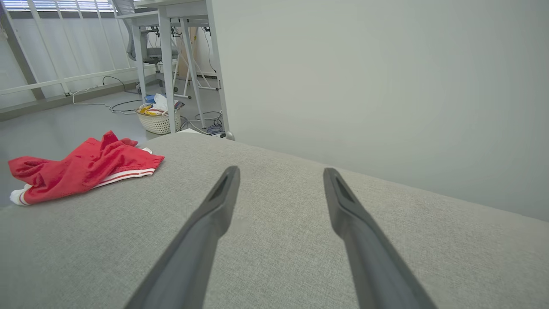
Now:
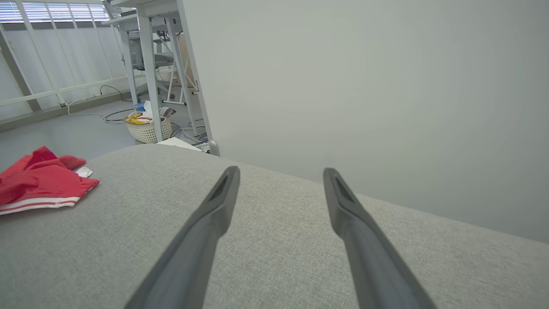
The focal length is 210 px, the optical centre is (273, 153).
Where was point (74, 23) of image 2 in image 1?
[80, 13]
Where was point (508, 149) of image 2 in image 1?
[465, 143]
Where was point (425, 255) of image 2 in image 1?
[399, 203]
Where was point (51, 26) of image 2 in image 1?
[57, 16]
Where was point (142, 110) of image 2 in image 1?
[152, 102]
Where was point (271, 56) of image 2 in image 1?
[289, 64]
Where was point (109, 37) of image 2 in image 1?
[113, 29]
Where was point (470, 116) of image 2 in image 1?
[439, 118]
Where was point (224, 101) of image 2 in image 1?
[244, 98]
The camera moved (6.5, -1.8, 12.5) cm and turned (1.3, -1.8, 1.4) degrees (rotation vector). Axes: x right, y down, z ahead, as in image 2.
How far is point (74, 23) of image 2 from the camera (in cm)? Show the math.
In image 1: (80, 13)
Lens distortion: too large to triangulate
Estimated depth ≈ 211.1 cm
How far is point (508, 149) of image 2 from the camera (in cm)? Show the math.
In image 1: (465, 143)
Lens distortion: too large to triangulate
Estimated depth ≈ 33.5 cm
